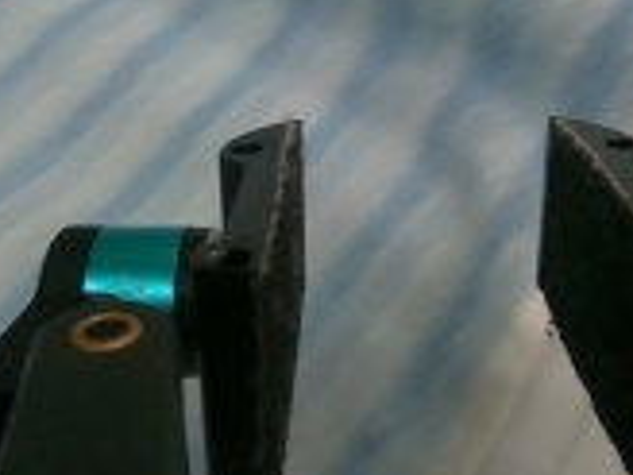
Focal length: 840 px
depth of the surface at 67,249 - 8.2 centimeters
which farther the surface at 86,364 vs the surface at 503,330 - the surface at 503,330
less depth (the surface at 588,264 vs the surface at 565,426) - the surface at 588,264
the surface at 488,133 distance from lens - 14.2 centimeters
